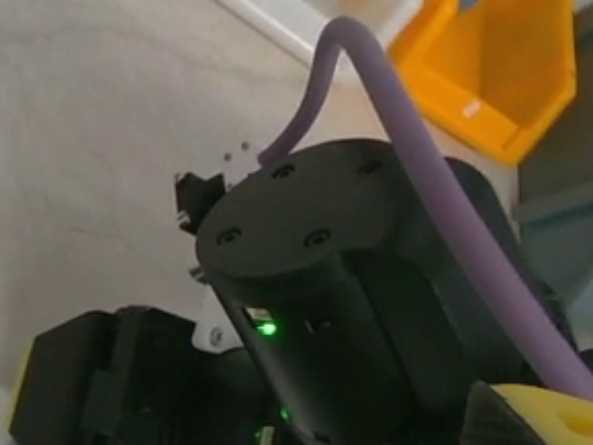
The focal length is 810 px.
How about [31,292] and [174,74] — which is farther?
[174,74]

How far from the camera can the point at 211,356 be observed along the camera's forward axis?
0.28 m

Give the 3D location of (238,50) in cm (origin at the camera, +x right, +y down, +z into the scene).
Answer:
(-3.6, -10.5, 48.2)

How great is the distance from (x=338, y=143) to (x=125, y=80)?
0.798 ft

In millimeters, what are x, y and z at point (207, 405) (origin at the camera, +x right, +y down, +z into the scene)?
(-29, 59, 267)

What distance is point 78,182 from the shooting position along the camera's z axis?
0.40 metres

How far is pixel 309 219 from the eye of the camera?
188 millimetres

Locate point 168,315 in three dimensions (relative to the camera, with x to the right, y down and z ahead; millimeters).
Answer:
(-44, 31, 275)

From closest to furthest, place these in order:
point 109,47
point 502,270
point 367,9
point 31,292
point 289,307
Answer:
point 502,270
point 289,307
point 31,292
point 109,47
point 367,9

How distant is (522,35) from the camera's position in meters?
0.60

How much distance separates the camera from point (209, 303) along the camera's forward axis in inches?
11.20

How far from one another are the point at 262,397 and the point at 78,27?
250 millimetres

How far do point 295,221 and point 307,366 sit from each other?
0.03 meters

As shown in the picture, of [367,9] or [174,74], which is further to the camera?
[367,9]

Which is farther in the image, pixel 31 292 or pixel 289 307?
pixel 31 292

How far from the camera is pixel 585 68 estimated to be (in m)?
0.59

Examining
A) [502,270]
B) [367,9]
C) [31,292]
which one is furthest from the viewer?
[367,9]

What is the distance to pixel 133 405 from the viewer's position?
0.858 ft

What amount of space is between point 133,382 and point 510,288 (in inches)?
5.69

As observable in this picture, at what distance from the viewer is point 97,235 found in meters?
0.39

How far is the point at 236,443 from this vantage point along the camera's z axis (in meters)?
0.25

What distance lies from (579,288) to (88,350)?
13.75 inches

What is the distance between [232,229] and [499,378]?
6.9 cm
